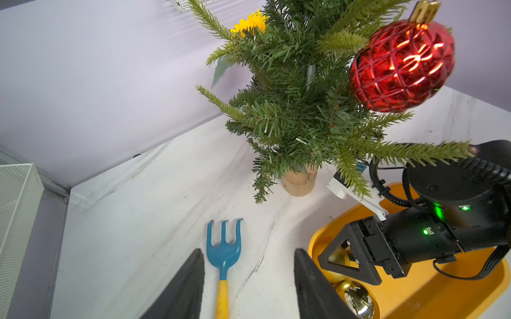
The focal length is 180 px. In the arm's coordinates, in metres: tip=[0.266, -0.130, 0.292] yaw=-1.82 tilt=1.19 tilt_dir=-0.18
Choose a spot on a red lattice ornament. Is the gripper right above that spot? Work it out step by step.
Red lattice ornament: pixel (402, 70)
Going straight down, the gripper lands at: (277, 303)
Gap right in the image ≈ 0.108 m
Gap up in the image ≈ 0.097 m
Image right, in the arm's axes = (cos(yaw), sin(yaw)) = (cos(-1.82), sin(-1.82)) = (-0.247, -0.969)
Image up, in the arm's axes = (-sin(yaw), cos(yaw)) = (0.969, -0.247)
Move = gap right × image right + gap up × image up = 0.108 × (-0.247, -0.969) + 0.097 × (0.969, -0.247) = (0.067, -0.129) m
Target = tip + move = (0.266, -0.130) + (0.067, -0.129) = (0.333, -0.259) m
Distance to move = √(0.067² + (-0.129)²) = 0.145 m
Lined up (within 0.02 m)? 0.145 ≥ 0.02, so no
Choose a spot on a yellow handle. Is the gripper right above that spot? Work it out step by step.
Yellow handle: pixel (222, 303)
Going straight down, the gripper lands at: (277, 303)
Gap right in the image ≈ -0.090 m
Gap up in the image ≈ 0.000 m
Image right, in the arm's axes = (cos(yaw), sin(yaw)) = (cos(-1.82), sin(-1.82)) = (-0.247, -0.969)
Image up, in the arm's axes = (-sin(yaw), cos(yaw)) = (0.969, -0.247)
Move = gap right × image right + gap up × image up = -0.090 × (-0.247, -0.969) + 0.000 × (0.969, -0.247) = (0.022, 0.087) m
Target = tip + move = (0.266, -0.130) + (0.022, 0.087) = (0.288, -0.043) m
Distance to move = √(0.022² + 0.087²) = 0.090 m
Lined up (within 0.02 m)? 0.090 ≥ 0.02, so no
